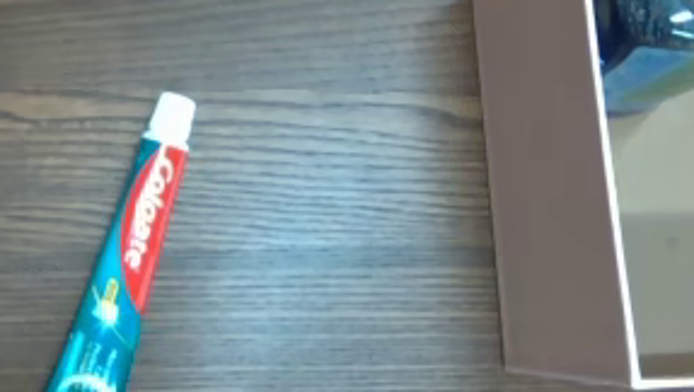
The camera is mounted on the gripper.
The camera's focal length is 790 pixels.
Estimate the real-world distance between the spot at <124, 27> and the spot at <146, 194>. (in centimetres) Return JSON.
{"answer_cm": 8.4}
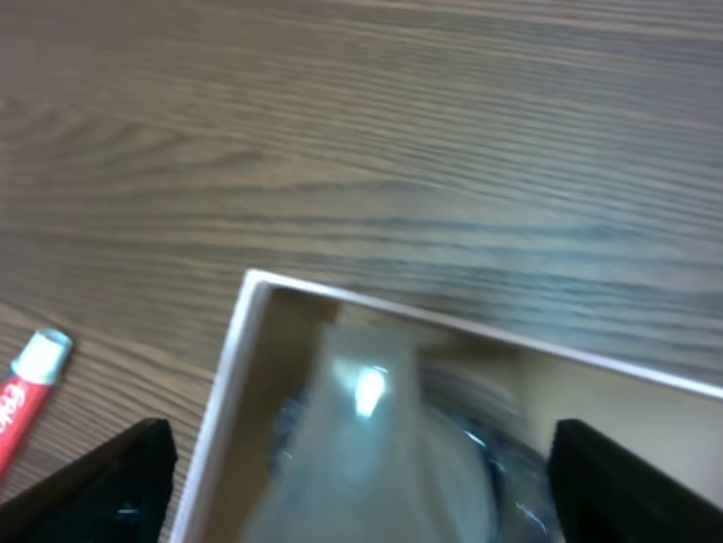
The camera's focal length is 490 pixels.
Estimate the real-world distance between the spot at <470, 47> and the spot at <544, 320>. (in centimetres) Return JSON.
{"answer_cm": 14.2}
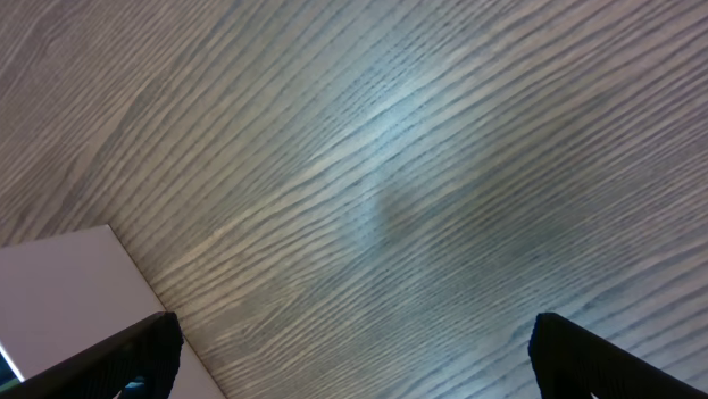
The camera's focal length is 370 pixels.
Estimate the real-world distance between the spot at <431, 24> and the spot at <385, 169>. (in centimetres) Return JSON.
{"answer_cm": 9.3}
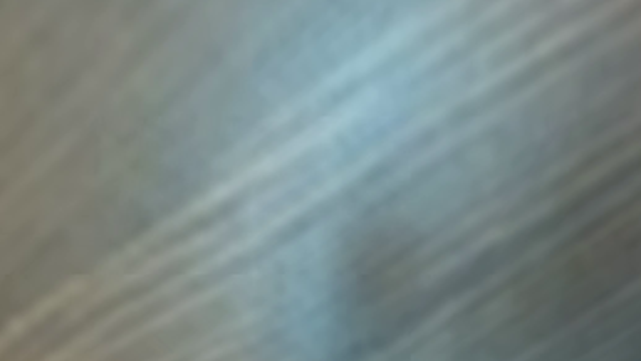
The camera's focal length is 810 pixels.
Estimate the real-world distance between the spot at <342, 161> and the spot at <377, 293>. (in centimetres) Return JSON.
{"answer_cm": 4.4}
